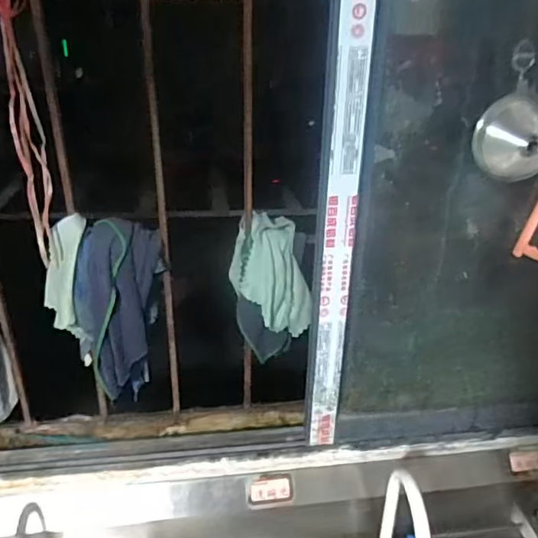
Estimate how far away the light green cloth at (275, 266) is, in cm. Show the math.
Opposite edges: (253, 212), (279, 332)
True span ~ 20.0 cm
Span in the image = sqrt((279 - 253)**2 + (332 - 212)**2) = 123 px
Focal length ~ 530 px
Depth = focal length * true span / span in the image = 530 * 20.0 / 123 = 86.2 cm
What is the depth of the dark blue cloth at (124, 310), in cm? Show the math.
Opposite edges: (134, 222), (109, 399)
True span ~ 28.6 cm
Span in the image = sqrt((134 - 109)**2 + (399 - 222)**2) = 179 px
Depth = focal length * true span / span in the image = 530 * 28.6 / 179 = 84.7 cm
